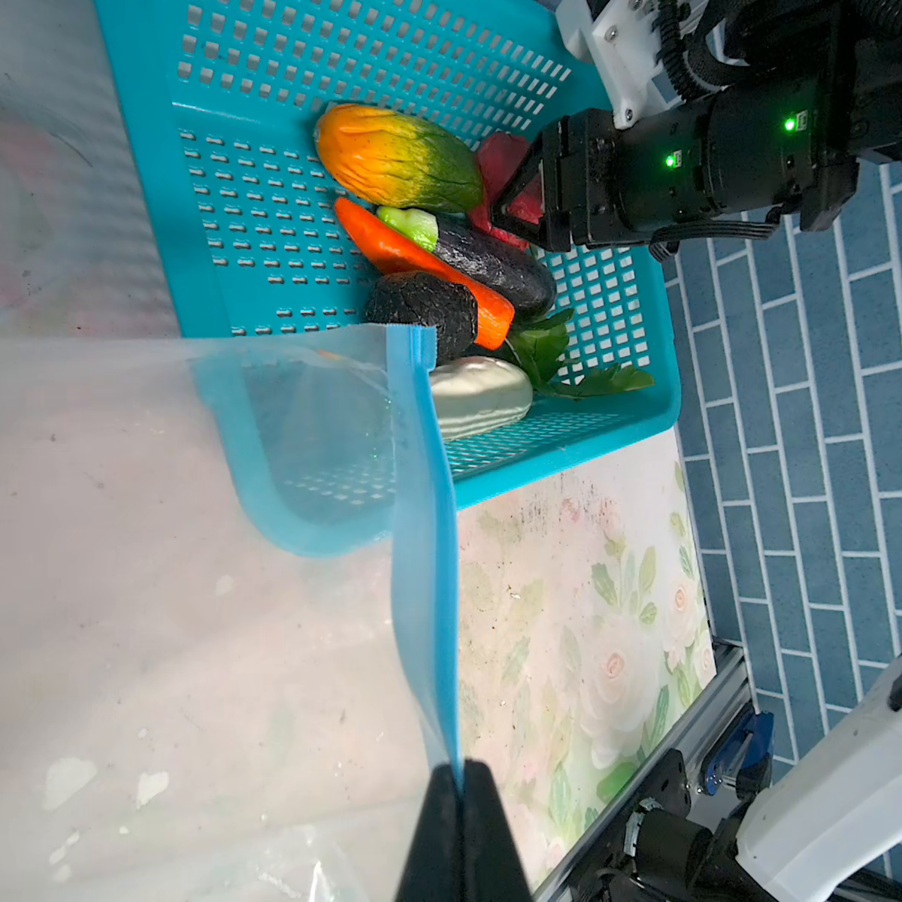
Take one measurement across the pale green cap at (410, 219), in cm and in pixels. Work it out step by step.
True size ≈ 3.3 cm
Edges: (392, 207), (438, 238)
Apparent size = √((438 - 392)² + (238 - 207)²) = 55 px
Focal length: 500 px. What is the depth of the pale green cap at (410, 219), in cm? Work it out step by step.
Depth = focal length × true size / apparent size = 500 × 3.3 / 55 = 30.0 cm
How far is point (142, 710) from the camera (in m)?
0.248
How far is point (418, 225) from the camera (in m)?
0.319
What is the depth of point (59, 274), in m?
0.236
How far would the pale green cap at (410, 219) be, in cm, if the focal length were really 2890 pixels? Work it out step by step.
Depth = focal length × true size / apparent size = 2890 × 3.3 / 55 = 173.4 cm
